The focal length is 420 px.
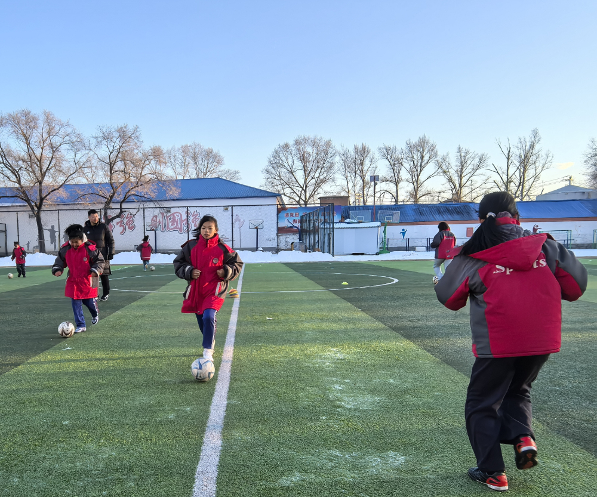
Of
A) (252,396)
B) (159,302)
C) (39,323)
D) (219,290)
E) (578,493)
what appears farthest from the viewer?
(159,302)

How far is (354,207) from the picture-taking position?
46125 millimetres

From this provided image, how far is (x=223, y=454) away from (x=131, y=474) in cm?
59

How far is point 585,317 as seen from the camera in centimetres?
767

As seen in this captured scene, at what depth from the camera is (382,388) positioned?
420 cm

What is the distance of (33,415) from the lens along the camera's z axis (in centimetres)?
361

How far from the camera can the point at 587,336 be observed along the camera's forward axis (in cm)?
626

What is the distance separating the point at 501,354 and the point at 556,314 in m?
0.39

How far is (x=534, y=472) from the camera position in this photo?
264cm

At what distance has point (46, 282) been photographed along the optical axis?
49.3ft

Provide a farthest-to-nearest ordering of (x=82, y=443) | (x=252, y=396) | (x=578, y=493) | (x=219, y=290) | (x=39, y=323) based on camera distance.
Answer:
(x=39, y=323), (x=219, y=290), (x=252, y=396), (x=82, y=443), (x=578, y=493)

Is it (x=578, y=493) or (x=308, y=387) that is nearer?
(x=578, y=493)

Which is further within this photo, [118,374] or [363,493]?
[118,374]

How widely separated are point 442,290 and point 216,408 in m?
2.31

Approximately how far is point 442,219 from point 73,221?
36274 millimetres

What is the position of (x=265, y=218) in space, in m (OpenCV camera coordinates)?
(-3.06, -2.81, 39.16)

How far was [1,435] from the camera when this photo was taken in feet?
10.6

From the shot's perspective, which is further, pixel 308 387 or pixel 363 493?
pixel 308 387

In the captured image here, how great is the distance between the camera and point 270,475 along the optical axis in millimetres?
2605

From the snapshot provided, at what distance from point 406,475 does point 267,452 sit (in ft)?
3.08

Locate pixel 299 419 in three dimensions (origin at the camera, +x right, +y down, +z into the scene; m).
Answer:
(0.01, 1.42, 3.45)

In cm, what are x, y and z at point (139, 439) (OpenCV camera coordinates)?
(-120, 144, 313)

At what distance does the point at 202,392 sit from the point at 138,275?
14.2 metres
